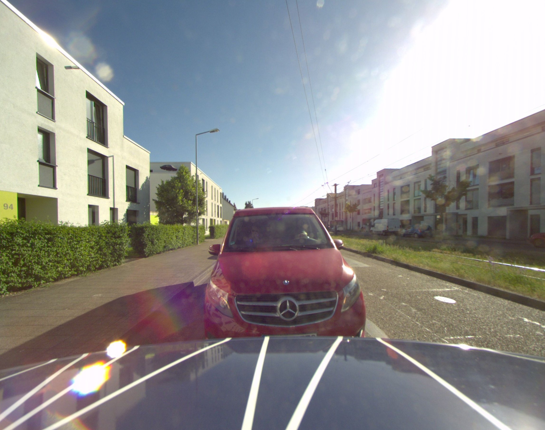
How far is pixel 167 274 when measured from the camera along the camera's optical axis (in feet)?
22.7

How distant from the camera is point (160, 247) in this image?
10597 millimetres

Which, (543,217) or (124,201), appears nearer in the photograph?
(124,201)

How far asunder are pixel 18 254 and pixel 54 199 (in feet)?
20.0

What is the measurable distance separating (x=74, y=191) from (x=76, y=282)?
6437mm

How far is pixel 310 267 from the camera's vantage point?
2665 mm

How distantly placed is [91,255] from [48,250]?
1430 millimetres

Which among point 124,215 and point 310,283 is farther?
point 124,215

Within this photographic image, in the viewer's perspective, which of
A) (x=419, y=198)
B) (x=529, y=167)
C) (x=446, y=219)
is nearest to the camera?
(x=529, y=167)

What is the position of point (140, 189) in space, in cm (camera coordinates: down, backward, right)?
(-179, -1535, -939)

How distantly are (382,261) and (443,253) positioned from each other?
5.62 m

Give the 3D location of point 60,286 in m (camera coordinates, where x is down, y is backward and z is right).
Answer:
(1.88, -5.42, -5.54)

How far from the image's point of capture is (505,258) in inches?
402

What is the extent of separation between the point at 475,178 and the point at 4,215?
39517 mm

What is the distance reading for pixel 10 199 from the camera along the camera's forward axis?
7374 millimetres

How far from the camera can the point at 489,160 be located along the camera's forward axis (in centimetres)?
2548

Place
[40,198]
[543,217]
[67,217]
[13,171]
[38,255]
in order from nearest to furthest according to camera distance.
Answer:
[38,255] → [13,171] → [40,198] → [67,217] → [543,217]

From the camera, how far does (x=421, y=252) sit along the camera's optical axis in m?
12.3

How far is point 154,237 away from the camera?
10.0m

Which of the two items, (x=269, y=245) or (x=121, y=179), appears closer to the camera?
(x=269, y=245)

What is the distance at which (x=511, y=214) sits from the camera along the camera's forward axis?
20.2 m

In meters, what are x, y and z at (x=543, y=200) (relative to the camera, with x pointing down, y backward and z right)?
(-1.24, -20.49, 24.64)

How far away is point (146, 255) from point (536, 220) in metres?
32.5
